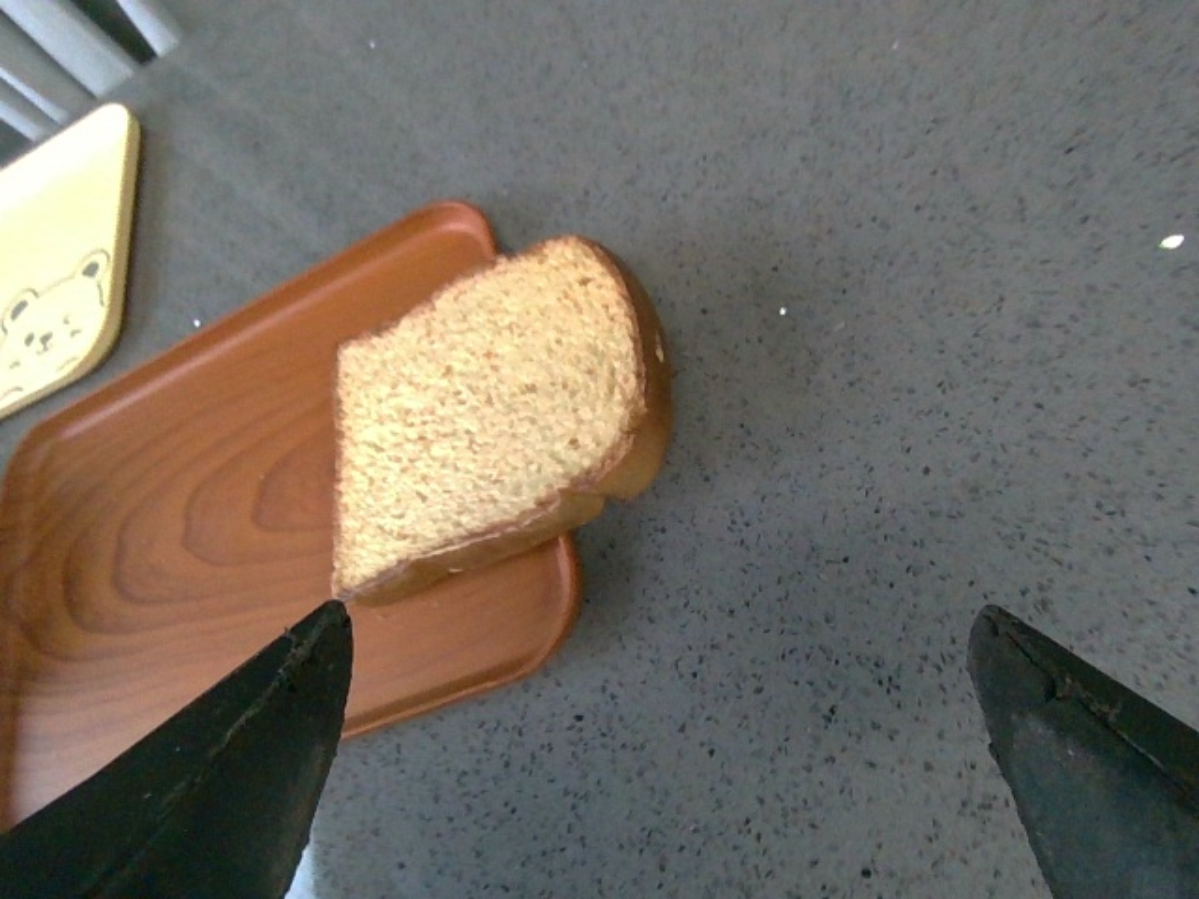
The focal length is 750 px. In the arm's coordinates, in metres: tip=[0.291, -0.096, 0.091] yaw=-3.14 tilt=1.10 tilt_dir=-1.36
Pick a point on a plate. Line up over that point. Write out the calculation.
Plate: pixel (169, 504)
Where the gripper would land: (803, 774)
Offset right in the image ~ -0.283 m
Offset up in the image ~ 0.128 m
Image right, in the arm's axes = (cos(yaw), sin(yaw)) = (cos(-3.14), sin(-3.14)) = (-1.000, -0.002)
Image up, in the arm's axes = (-sin(yaw), cos(yaw)) = (0.002, -1.000)
Move = offset right * image right + offset up * image up = -0.283 * (-1.000, -0.002) + 0.128 * (0.002, -1.000) = (0.283, -0.127) m
Target = tip + move = (0.291, -0.096) + (0.283, -0.127) = (0.574, -0.223) m
Distance to move = sqrt(0.283**2 + (-0.127)**2) = 0.310 m
Already lined up (within 0.02 m)? 0.310 >= 0.02, so no
